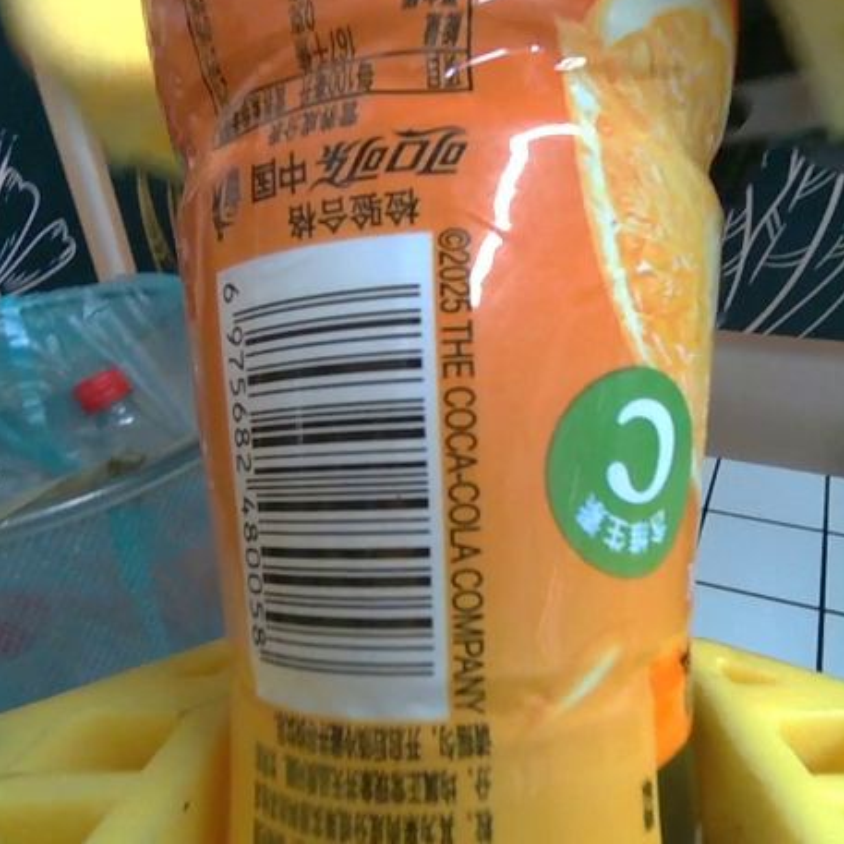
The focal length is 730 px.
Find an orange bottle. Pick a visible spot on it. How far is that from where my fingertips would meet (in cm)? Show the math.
Where the fingertips would meet: pixel (472, 670), depth ≈ 9.4 cm
Orange bottle: pixel (451, 215), depth ≈ 5.6 cm
Ahead = object depth - fingertip depth = 5.6 - 9.4 = -3.8 cm
Right of the fingertips ≈ -0.2 cm
Down from the fingertips ≈ -4.9 cm
Total distance = sqrt(ahead^2 + right^2 + down^2) = sqrt((-3.8)^2 + (-0.2)^2 + (-4.9)^2) = 6.2 cm
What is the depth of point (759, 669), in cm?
8.0
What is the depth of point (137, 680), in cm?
7.7
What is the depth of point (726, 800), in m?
0.068
